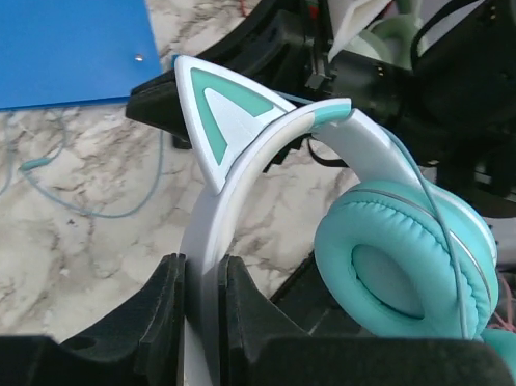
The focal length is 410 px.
If the teal headphones at (406, 254) started tipping sideways toward the cat ear at (228, 109), which side of the teal headphones at (406, 254), right or left as the camera sees it, would need a brace? left
In the picture, if the teal headphones at (406, 254) slid a little to the left, would the sideways gap between the teal headphones at (406, 254) and the cat ear at (228, 109) widen? no
